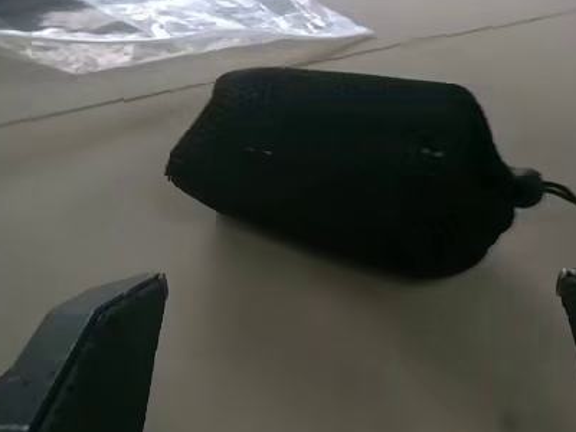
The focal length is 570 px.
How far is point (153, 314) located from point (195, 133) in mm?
120

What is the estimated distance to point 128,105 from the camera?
0.848 feet

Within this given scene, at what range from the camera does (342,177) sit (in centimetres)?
19.2

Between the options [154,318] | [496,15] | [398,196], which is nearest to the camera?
[154,318]

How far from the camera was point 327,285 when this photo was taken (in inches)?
7.93

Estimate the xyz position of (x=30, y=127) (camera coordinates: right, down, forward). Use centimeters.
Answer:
(-10.3, -3.5, 23.3)

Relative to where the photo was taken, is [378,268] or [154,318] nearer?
[154,318]

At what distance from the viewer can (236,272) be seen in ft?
0.648

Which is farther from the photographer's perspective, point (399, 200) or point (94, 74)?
point (94, 74)

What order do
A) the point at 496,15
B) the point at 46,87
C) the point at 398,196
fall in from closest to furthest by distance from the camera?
the point at 398,196
the point at 46,87
the point at 496,15

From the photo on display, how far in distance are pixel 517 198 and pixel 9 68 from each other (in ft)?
0.724

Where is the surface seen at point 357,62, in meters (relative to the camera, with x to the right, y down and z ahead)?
(0.041, -0.090, 0.340)

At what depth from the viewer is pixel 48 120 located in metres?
0.239

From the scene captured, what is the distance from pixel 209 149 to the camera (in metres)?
0.202

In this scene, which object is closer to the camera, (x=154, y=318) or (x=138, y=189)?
(x=154, y=318)

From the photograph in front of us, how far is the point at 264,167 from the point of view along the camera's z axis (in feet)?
0.648

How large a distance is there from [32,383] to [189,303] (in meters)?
0.120

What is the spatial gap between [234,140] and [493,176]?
3.59 inches

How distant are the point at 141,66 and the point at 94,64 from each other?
0.023m

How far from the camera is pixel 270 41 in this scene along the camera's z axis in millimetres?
329

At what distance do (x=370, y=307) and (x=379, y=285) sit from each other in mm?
11

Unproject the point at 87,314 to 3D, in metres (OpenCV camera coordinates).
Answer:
(-0.026, 0.013, 0.075)

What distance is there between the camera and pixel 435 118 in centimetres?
19.3
